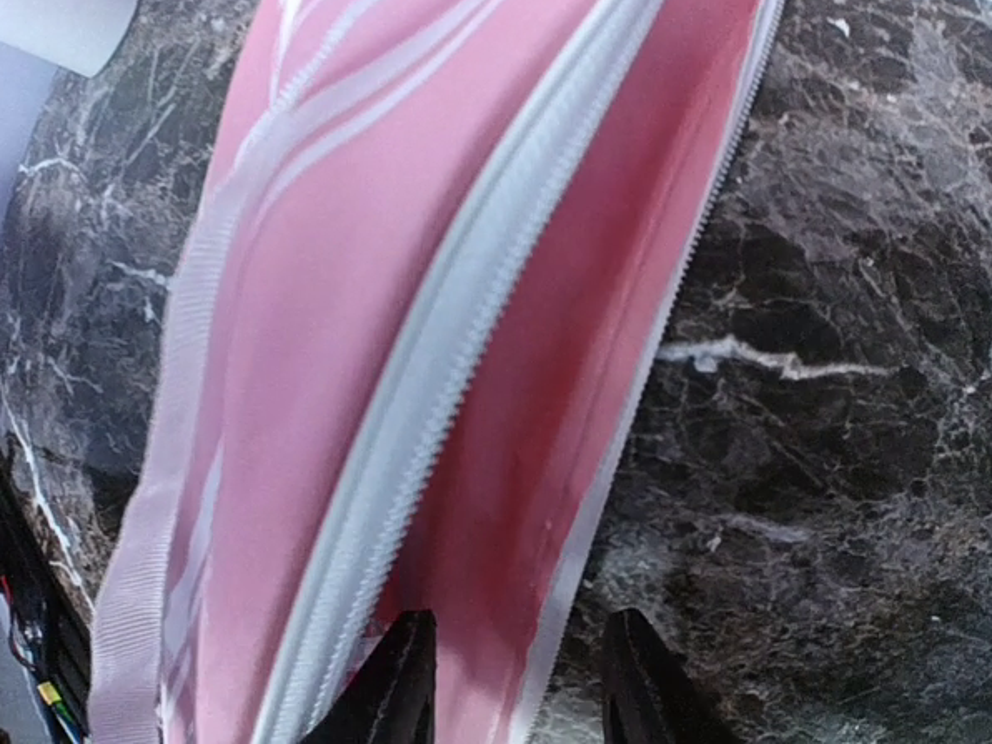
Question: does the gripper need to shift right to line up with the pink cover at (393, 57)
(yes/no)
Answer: no

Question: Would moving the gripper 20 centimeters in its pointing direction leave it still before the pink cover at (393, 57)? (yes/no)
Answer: no

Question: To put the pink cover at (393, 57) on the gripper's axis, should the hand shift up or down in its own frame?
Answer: up

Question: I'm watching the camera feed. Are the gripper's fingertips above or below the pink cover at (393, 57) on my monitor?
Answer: below

